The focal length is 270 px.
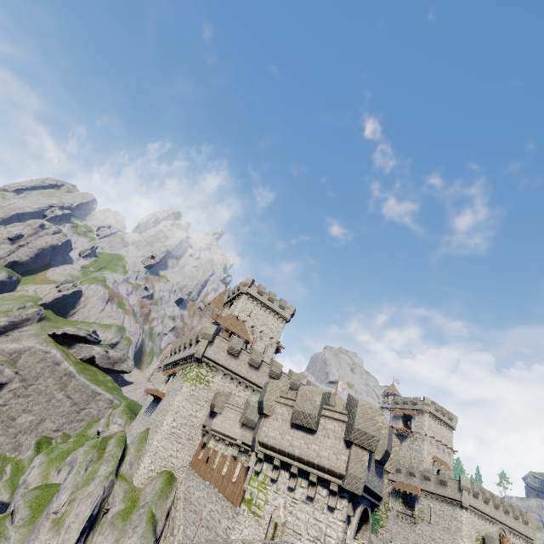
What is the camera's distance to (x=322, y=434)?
13422 millimetres

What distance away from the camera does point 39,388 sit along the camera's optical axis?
51125 mm

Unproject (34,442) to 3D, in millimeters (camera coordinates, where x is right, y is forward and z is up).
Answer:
(-37067, 42438, -26590)

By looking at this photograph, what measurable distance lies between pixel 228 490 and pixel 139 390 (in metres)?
53.5

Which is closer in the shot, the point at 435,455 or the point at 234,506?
the point at 234,506

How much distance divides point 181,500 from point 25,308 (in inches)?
2660

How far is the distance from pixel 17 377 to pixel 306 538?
6417 cm

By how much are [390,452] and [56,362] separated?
63389 mm

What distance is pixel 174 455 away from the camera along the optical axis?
25672 millimetres

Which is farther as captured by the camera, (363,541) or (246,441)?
(246,441)

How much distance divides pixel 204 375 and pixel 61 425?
39.7 metres

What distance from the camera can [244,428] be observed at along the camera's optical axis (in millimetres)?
25344

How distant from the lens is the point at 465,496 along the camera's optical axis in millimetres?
44312

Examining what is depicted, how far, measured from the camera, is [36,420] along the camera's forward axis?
159 ft

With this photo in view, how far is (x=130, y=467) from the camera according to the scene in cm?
2478

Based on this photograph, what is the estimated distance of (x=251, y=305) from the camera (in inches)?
1941

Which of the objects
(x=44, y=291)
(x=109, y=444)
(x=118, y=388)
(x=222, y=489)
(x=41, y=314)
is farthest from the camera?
(x=44, y=291)

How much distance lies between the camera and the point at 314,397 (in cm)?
1428

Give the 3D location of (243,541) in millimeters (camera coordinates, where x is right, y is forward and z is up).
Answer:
(-656, 6270, -6201)

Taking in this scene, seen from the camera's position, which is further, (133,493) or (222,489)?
(133,493)

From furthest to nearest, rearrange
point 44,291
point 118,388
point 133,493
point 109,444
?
point 44,291 > point 118,388 > point 109,444 > point 133,493

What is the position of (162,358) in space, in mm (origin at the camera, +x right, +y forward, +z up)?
(-31498, 78438, -24879)

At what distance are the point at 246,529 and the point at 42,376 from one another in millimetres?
58815
